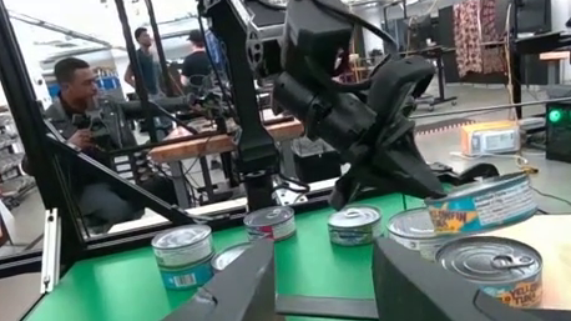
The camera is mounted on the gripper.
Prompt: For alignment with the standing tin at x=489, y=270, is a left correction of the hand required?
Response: no

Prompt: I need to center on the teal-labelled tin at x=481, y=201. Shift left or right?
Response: right

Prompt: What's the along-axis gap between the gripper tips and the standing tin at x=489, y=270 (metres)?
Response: 0.193

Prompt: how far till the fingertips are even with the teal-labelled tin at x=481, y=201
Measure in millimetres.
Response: 205

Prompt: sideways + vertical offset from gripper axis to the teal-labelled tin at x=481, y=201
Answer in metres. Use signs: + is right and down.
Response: [0.149, 0.069]

